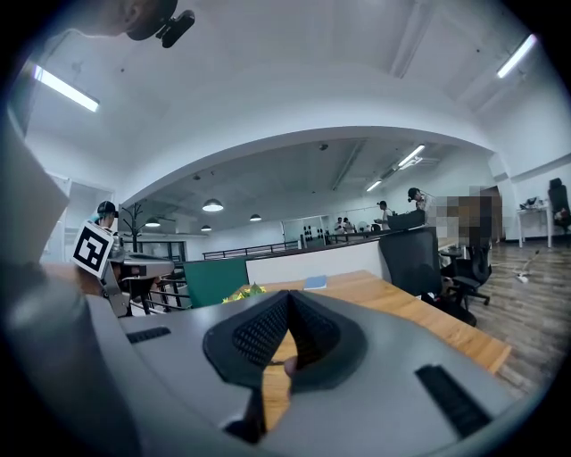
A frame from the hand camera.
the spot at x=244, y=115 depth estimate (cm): 132
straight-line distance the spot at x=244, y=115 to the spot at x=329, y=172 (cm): 421
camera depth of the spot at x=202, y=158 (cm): 133
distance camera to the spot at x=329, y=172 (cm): 489
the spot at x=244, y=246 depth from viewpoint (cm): 567
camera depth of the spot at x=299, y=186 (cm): 562
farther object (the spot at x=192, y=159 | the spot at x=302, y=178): spot at x=302, y=178
